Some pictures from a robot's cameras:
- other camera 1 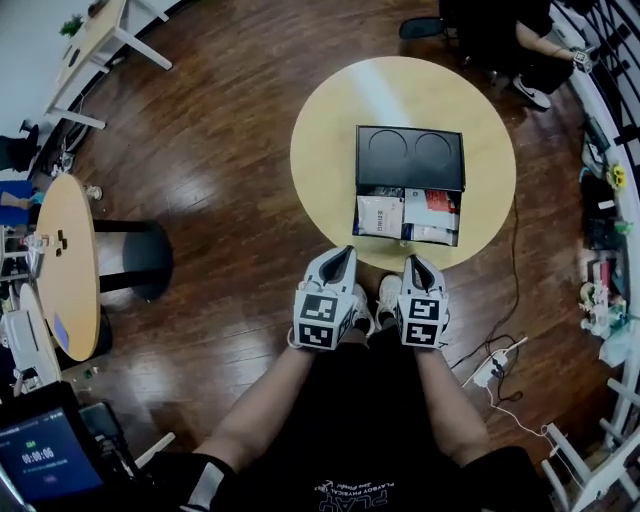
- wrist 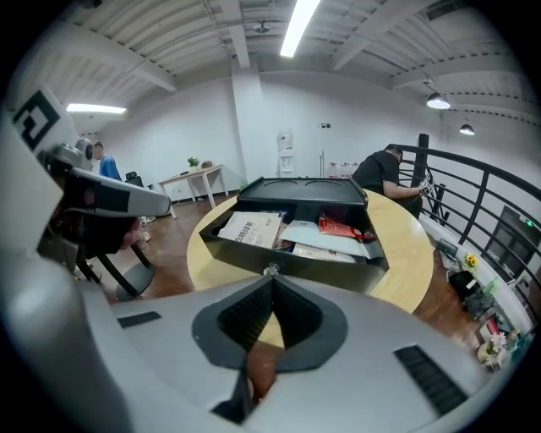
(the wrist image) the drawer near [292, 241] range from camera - 0.18 m
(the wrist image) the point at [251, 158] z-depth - 2.45 m
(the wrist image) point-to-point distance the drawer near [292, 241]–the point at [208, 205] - 2.70 m
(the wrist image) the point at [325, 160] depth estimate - 2.59 m
